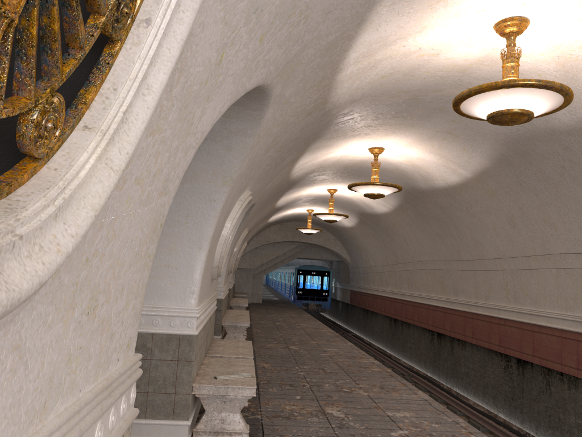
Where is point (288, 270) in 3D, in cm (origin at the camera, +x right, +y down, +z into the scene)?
(-17, 341, 3301)

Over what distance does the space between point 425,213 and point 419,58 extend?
7445 millimetres

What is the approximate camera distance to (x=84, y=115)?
94 cm

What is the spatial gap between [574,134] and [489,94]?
8.68ft

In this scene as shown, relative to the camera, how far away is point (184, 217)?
473 cm

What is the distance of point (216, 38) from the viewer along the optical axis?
1.78 metres

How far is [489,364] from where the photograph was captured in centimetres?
1062

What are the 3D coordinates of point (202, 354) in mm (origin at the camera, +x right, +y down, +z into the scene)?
(-1027, 1583, 5860)

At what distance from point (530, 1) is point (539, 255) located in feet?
17.9

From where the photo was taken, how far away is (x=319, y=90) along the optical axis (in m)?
4.89

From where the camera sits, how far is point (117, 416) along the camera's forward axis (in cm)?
182

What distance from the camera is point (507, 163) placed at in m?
7.88

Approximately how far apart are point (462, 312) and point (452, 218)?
2354mm

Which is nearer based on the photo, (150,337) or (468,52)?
(150,337)

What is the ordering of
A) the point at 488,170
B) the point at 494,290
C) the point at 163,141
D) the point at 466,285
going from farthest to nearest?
the point at 466,285 > the point at 494,290 > the point at 488,170 > the point at 163,141

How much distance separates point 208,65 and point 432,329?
512 inches

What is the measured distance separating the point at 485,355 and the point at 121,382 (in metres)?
10.5

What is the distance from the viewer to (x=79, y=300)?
4.13 ft

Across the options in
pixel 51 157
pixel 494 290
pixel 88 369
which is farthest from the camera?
pixel 494 290

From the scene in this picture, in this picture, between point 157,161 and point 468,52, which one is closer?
point 157,161

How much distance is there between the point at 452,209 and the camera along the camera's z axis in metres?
10.9

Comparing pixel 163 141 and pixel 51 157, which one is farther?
pixel 163 141

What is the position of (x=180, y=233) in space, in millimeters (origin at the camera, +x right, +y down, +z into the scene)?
(-1047, 143, 4775)
